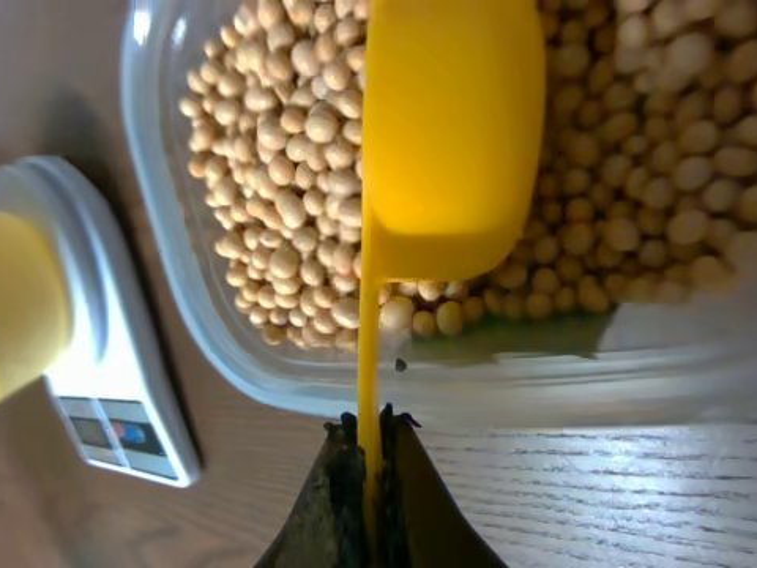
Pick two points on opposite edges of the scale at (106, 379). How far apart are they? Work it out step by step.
Actual size ≈ 21.7 cm
Edges: (29, 158), (145, 478)
Size in pixels = √((145 − 29)² + (478 − 158)²) = 340 px
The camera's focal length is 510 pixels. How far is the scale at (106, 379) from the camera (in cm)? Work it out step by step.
Distance from the camera = focal length × actual size ÷ size in pixels = 510 × 21.7 ÷ 340 = 32.5 cm
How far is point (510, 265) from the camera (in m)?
0.110
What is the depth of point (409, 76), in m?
0.089
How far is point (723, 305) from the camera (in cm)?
8.4
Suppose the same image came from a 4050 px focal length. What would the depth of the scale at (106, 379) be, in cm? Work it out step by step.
Distance from the camera = focal length × actual size ÷ size in pixels = 4050 × 21.7 ÷ 340 = 258.5 cm
